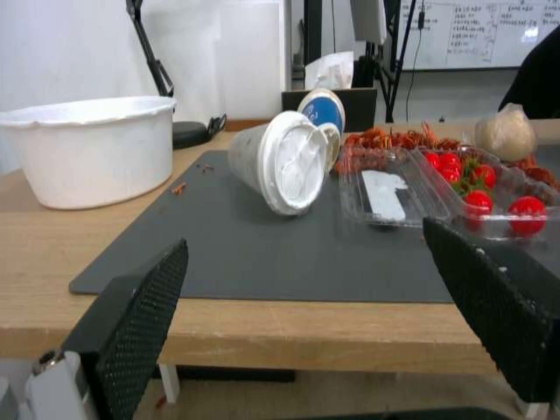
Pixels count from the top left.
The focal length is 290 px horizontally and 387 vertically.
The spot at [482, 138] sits 47.7 cm from the camera.
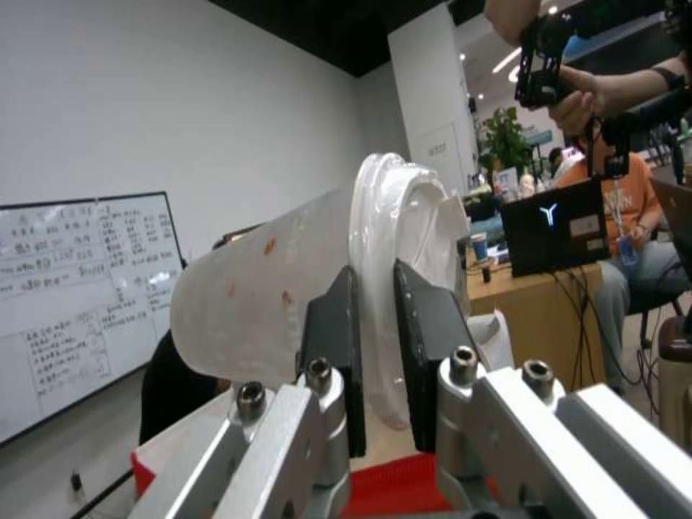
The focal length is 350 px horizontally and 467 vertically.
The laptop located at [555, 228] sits 139.2 cm from the camera.
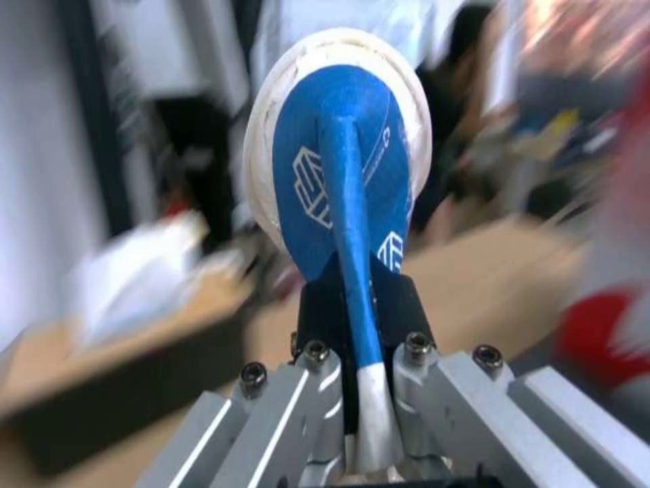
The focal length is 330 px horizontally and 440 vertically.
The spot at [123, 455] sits 33.4 cm from the camera.
